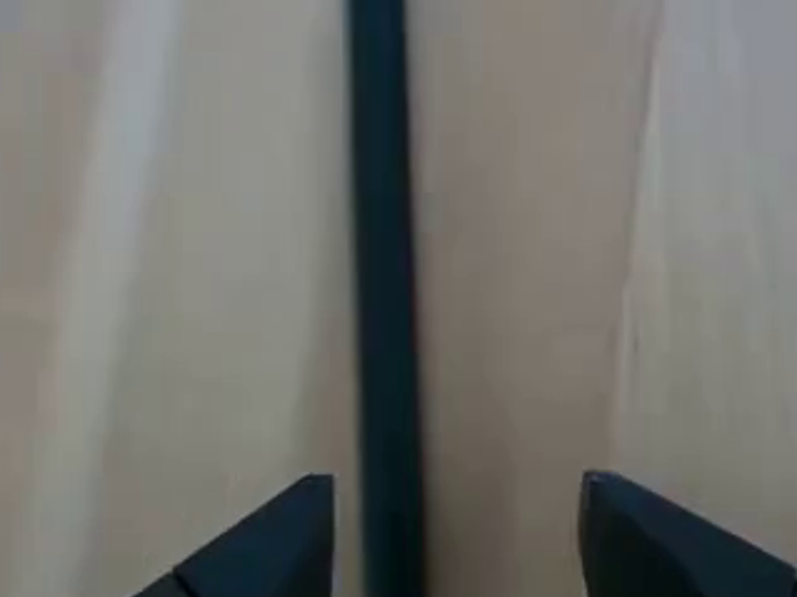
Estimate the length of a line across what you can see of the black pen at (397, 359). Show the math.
Physical size ~ 1.0 cm
Opposite edges: (358, 361), (420, 359)
Size in pixels = sqrt((420 - 358)**2 + (361 - 359)**2) = 62 px
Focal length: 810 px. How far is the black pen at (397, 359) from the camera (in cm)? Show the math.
Distance = focal length * physical size / size in pixels = 810 * 1.0 / 62 = 13.1 cm
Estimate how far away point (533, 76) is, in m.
0.133
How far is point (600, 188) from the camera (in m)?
0.129
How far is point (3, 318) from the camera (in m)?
0.146
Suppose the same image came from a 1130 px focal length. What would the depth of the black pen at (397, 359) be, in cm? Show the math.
Distance = focal length * physical size / size in pixels = 1130 * 1.0 / 62 = 18.2 cm
